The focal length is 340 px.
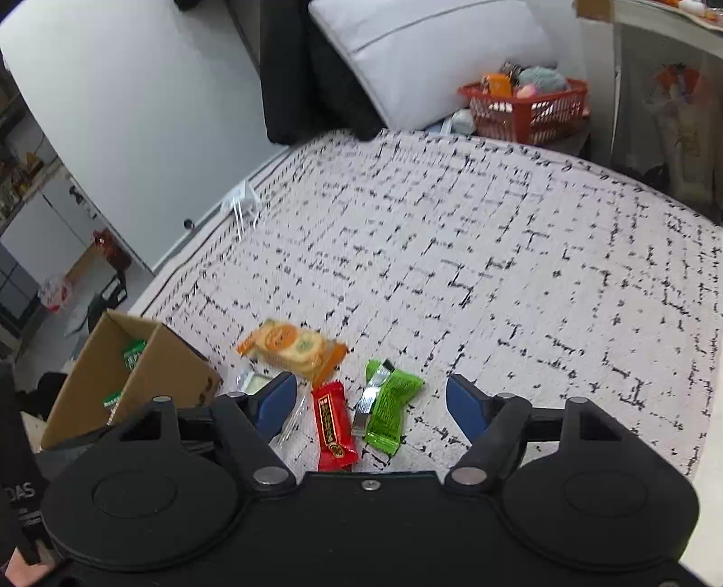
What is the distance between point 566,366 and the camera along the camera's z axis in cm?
21.4

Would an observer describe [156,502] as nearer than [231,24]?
Yes

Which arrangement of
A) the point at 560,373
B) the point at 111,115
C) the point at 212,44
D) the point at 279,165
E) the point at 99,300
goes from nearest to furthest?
the point at 560,373
the point at 279,165
the point at 111,115
the point at 212,44
the point at 99,300

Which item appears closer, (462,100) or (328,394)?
(328,394)

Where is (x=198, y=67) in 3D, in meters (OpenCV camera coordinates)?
(-0.728, -0.962, 1.035)

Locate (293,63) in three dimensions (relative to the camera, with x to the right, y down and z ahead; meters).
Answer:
(-0.124, -0.373, 0.436)

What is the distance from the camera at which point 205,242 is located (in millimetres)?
483

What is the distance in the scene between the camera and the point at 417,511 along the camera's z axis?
4.8cm

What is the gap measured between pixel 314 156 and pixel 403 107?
0.164 m

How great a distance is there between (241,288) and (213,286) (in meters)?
0.056

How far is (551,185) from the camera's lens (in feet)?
1.063

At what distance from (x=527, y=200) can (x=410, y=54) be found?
29.8cm

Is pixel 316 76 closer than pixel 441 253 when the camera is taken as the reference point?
No

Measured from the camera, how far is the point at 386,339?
28.1cm

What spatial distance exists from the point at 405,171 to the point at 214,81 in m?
1.270

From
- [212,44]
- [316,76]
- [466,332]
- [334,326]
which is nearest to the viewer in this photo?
[466,332]

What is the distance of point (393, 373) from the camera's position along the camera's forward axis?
0.240 metres

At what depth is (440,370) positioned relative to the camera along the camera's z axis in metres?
0.247

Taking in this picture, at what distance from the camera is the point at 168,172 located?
1.163 metres

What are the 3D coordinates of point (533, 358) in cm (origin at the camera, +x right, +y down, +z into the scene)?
(12.0, 4.6, 22.7)

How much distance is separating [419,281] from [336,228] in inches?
5.40

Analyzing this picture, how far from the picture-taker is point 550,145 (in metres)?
0.407

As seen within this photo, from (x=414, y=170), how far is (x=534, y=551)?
42.9 centimetres
